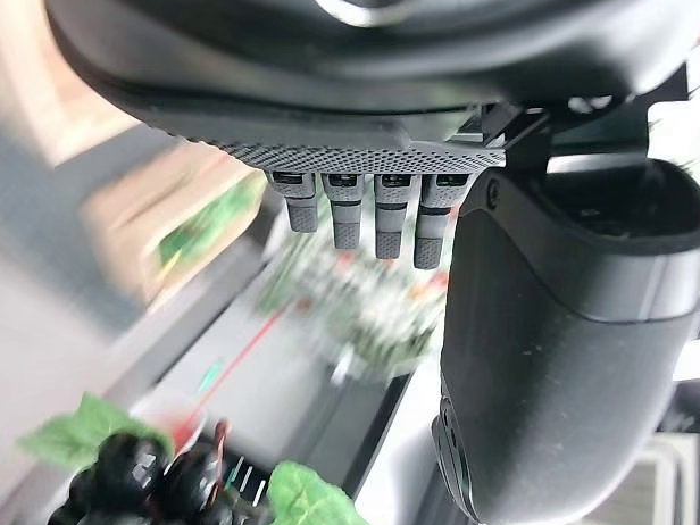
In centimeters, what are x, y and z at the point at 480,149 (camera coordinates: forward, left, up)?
(8.0, -3.0, 2.6)

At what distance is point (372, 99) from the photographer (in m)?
0.060

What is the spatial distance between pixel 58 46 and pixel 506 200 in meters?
0.082

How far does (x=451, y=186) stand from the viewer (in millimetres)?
120

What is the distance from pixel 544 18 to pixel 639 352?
5.6cm

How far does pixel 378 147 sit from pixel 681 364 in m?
0.074

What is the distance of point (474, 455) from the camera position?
9.0 cm

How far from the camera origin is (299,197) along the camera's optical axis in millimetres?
151

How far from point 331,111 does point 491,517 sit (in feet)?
0.356

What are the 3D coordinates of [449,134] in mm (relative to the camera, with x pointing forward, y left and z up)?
(67, -19, 25)

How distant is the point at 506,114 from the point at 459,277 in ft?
0.138

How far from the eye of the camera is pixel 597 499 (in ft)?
0.259

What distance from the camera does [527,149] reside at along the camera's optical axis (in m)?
0.062

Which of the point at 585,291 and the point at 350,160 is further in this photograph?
the point at 350,160

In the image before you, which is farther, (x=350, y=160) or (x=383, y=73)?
(x=350, y=160)

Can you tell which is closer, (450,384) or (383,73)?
(383,73)

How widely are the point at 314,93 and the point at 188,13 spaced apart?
0.066 feet

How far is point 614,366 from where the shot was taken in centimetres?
6.0

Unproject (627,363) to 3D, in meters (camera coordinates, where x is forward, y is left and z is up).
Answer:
(0.059, -0.050, -0.018)

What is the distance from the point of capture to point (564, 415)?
0.220 feet

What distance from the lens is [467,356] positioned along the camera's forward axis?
91 mm
